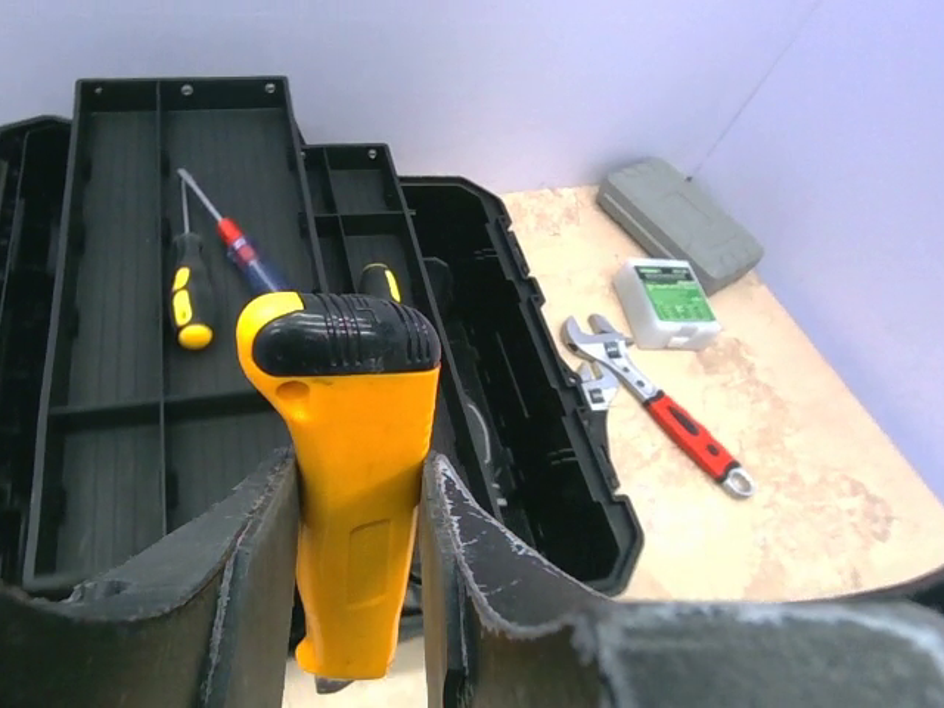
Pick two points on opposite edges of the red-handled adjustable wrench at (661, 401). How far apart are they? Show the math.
Physical size ≈ 25.3 cm
Edges: (570, 317), (754, 486)
Apparent size = √((754 - 570)² + (486 - 317)²) = 250 px
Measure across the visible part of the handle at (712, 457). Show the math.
Physical size ≈ 13.5 cm
Edges: (651, 396), (749, 494)
Apparent size = √((749 - 651)² + (494 - 396)²) = 139 px
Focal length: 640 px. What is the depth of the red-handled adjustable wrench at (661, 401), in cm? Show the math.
Distance = focal length × physical size / apparent size = 640 × 25.3 / 250 = 64.8 cm
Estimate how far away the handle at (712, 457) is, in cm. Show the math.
Distance = focal length × physical size / apparent size = 640 × 13.5 / 139 = 62.2 cm
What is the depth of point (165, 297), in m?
0.379
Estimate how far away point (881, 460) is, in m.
0.700
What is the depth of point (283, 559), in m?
0.100
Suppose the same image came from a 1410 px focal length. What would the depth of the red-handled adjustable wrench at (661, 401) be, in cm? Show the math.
Distance = focal length × physical size / apparent size = 1410 × 25.3 / 250 = 142.7 cm
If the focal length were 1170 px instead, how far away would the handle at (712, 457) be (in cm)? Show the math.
Distance = focal length × physical size / apparent size = 1170 × 13.5 / 139 = 113.6 cm
